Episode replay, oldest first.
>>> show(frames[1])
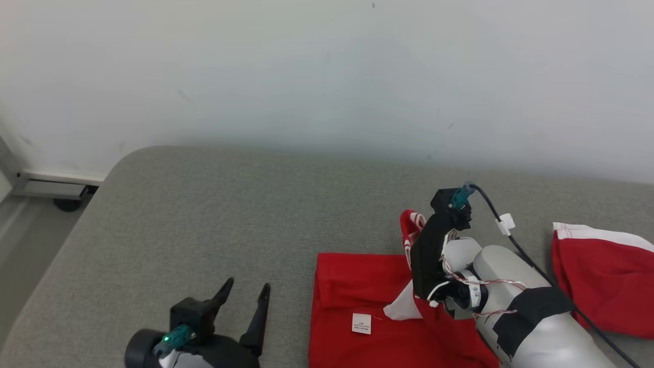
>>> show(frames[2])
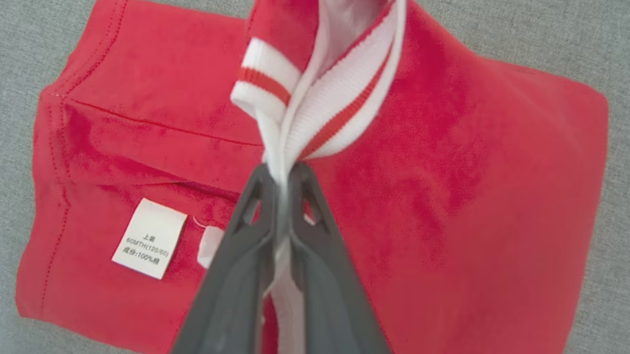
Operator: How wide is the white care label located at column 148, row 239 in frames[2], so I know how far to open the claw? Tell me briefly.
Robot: Best guess: 0.025m.
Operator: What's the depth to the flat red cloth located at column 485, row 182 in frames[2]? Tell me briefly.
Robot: Somewhere near 0.163m.
